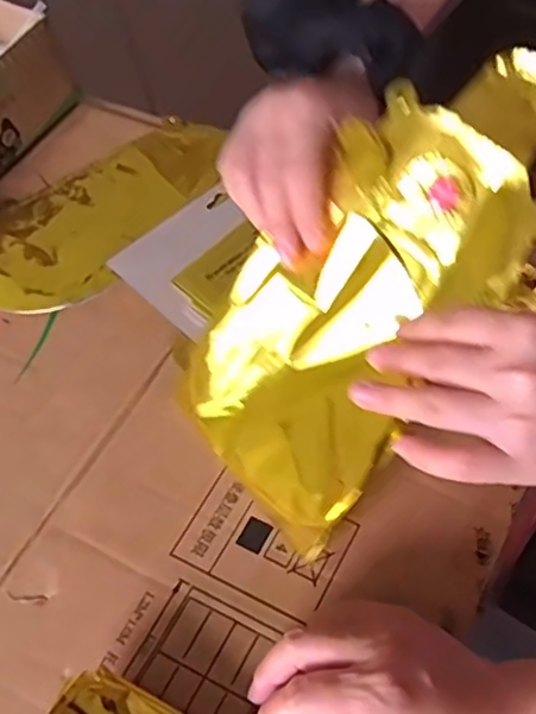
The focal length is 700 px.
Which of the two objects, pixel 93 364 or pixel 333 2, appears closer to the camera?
pixel 333 2

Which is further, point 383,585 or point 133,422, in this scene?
point 133,422

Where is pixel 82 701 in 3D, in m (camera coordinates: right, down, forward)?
(-0.087, 0.166, 0.337)

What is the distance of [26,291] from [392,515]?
1.008 ft

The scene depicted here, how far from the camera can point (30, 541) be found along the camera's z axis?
0.426 metres

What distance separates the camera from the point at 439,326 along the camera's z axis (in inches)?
12.63

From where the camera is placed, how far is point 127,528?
42.0cm

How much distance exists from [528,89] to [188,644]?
1.097 ft

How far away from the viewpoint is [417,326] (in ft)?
1.103

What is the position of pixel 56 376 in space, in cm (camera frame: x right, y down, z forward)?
(-13.6, 1.5, 48.9)

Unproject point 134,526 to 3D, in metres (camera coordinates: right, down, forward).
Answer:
(-0.076, 0.102, 0.420)

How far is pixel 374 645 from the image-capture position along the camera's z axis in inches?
12.31

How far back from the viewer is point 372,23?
37.7cm

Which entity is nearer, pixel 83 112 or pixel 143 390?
pixel 143 390

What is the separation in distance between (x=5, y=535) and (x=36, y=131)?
1.162ft

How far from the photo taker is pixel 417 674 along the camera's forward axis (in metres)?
0.303

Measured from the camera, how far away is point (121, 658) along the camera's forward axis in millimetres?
382

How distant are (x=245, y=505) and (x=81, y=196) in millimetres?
298

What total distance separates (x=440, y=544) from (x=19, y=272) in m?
0.357

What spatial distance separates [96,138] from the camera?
2.024 feet

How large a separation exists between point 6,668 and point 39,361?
0.197 metres

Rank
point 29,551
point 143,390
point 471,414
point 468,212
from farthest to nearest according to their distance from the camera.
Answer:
point 143,390
point 29,551
point 468,212
point 471,414

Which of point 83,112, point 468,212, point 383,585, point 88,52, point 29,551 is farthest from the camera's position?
point 88,52
